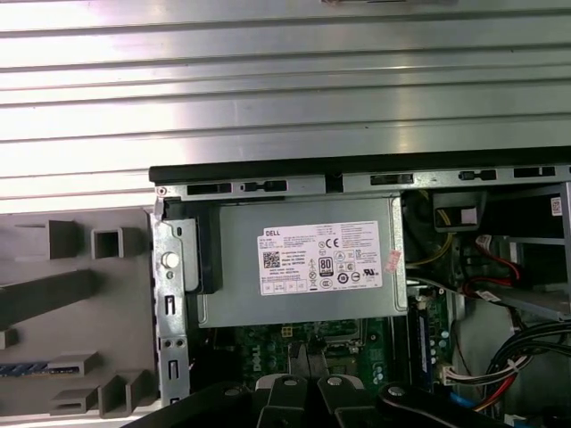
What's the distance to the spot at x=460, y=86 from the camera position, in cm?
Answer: 39.3
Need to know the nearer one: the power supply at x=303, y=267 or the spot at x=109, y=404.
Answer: power supply at x=303, y=267
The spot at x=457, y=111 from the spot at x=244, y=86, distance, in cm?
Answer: 23.8
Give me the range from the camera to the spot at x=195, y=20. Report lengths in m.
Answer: 0.389
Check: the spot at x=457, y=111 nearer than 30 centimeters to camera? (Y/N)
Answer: N
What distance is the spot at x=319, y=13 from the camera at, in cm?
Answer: 39.2
